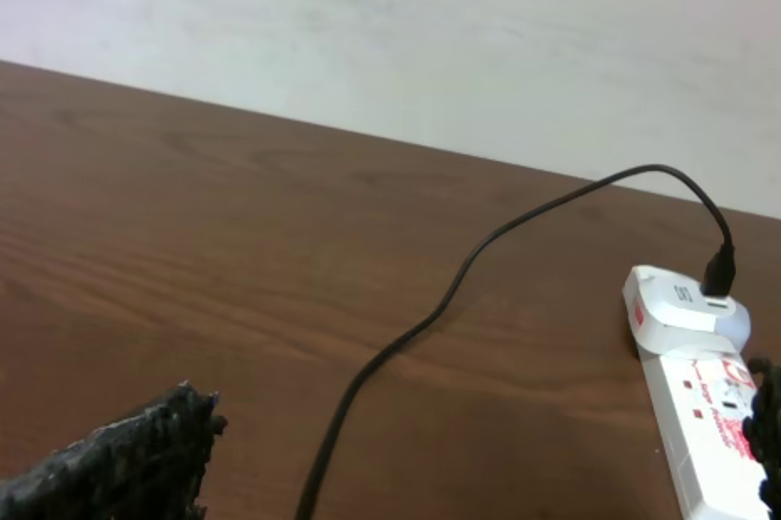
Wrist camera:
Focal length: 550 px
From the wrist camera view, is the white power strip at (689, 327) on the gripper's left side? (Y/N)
N
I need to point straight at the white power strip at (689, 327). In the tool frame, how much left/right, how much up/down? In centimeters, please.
right: 13.3 / down: 11.7
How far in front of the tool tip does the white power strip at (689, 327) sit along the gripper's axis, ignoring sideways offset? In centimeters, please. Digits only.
20.3
